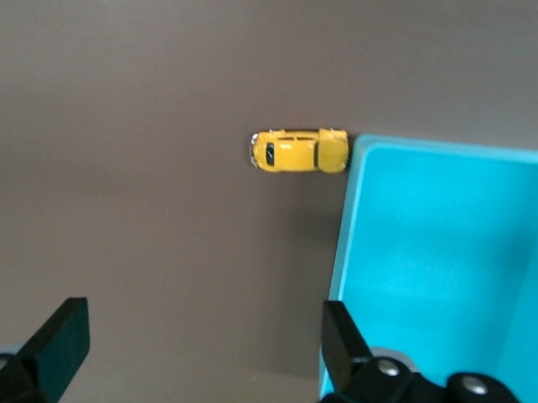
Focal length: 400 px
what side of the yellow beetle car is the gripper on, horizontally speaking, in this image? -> Left.
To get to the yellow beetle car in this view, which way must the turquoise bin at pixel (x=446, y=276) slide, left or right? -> Left.
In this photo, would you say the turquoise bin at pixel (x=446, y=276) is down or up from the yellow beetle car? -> Down.
